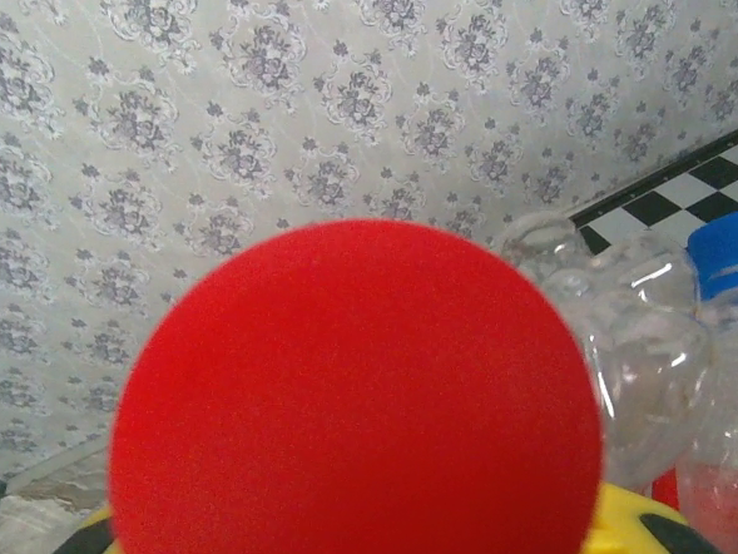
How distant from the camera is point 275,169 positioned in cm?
45.8

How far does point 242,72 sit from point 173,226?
0.519ft

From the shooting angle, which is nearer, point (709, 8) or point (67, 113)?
point (67, 113)

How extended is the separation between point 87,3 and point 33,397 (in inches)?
16.66

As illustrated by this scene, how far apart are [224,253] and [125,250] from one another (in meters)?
0.09

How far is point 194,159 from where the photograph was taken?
1.413ft

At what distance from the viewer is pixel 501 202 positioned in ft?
1.85

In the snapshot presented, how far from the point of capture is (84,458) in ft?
1.90

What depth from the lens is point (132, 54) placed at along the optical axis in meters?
0.37

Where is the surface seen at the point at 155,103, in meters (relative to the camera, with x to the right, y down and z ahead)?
(-0.170, -0.138, 0.393)

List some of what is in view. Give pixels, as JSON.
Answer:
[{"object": "red-capped bottle", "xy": [358, 406]}]

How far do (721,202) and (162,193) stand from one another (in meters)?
0.53

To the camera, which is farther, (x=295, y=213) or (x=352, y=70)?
(x=295, y=213)

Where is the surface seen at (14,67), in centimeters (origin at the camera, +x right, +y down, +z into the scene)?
(-25.2, -14.9, 35.1)

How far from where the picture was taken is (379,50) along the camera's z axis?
418 mm

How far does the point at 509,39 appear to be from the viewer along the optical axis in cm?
44.4

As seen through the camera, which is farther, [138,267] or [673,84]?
[673,84]

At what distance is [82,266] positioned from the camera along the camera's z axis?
1.518ft
